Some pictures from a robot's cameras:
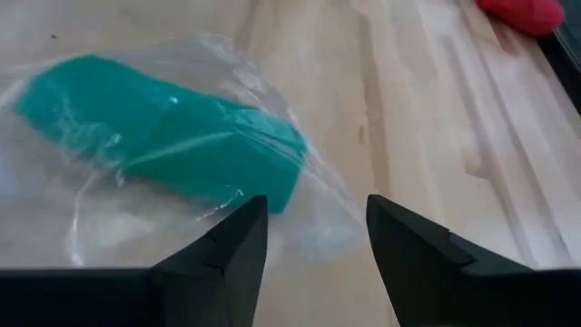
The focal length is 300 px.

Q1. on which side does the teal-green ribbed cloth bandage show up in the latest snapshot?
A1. left

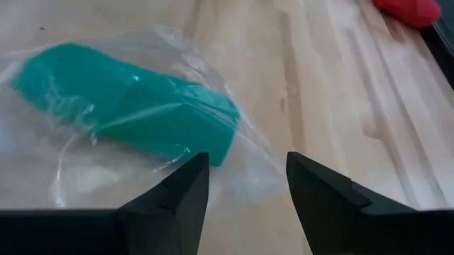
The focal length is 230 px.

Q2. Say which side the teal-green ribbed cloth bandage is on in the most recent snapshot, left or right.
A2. left

